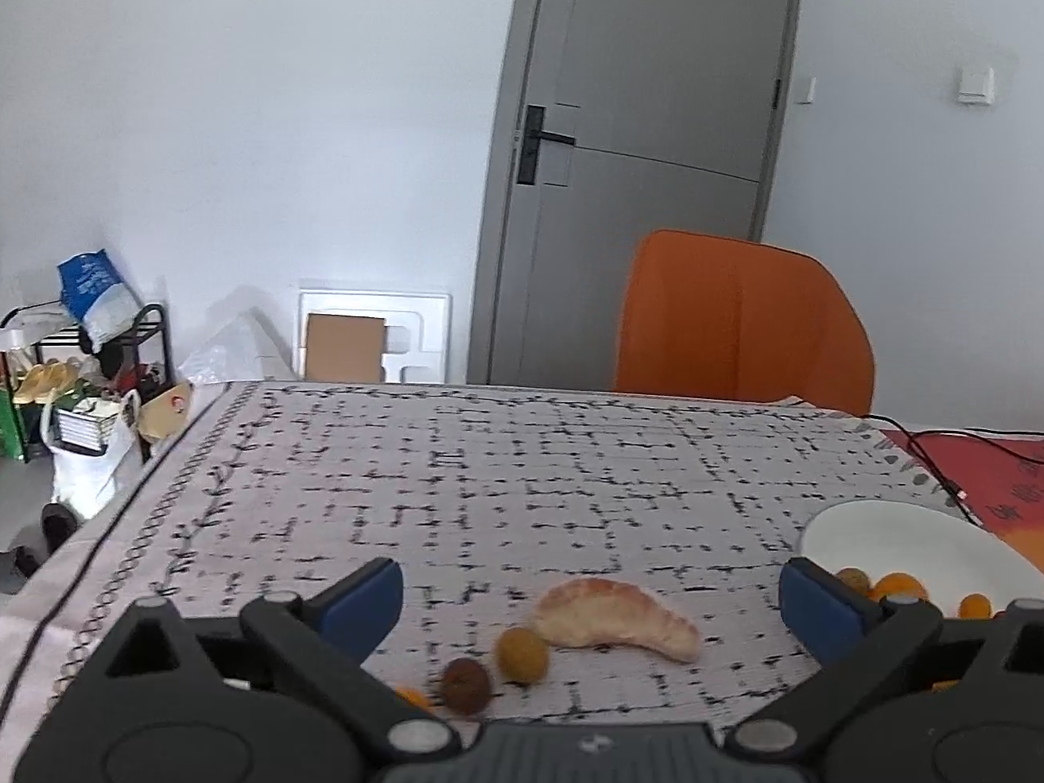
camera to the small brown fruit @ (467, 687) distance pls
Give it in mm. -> 230
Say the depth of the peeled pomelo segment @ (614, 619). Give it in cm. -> 29.0
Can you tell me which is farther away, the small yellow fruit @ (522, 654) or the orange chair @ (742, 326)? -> orange chair
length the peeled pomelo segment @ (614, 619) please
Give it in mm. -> 85
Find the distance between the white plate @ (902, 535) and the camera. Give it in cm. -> 37.8
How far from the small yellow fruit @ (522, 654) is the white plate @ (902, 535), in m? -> 0.284
